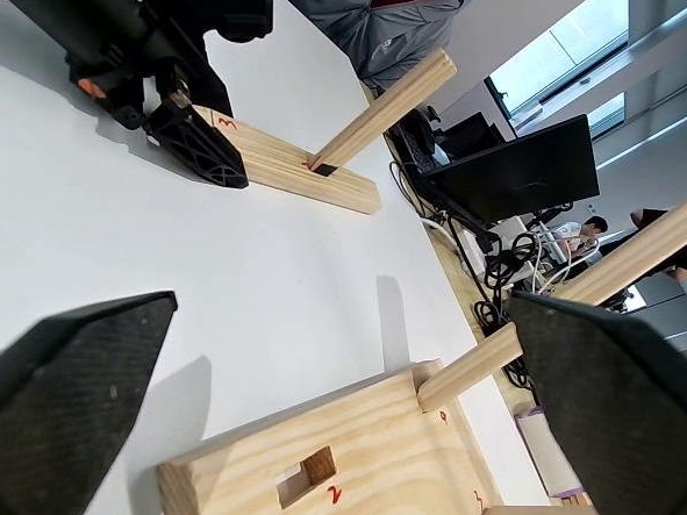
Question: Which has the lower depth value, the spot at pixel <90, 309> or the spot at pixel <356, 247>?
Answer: The spot at pixel <90, 309>

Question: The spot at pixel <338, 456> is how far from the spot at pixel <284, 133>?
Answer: 28.7 cm

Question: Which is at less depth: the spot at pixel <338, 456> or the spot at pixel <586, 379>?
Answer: The spot at pixel <586, 379>

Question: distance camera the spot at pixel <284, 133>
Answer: 34.7 cm

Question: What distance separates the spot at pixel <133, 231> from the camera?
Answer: 17.2 cm

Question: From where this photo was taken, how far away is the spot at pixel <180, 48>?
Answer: 19.4 cm

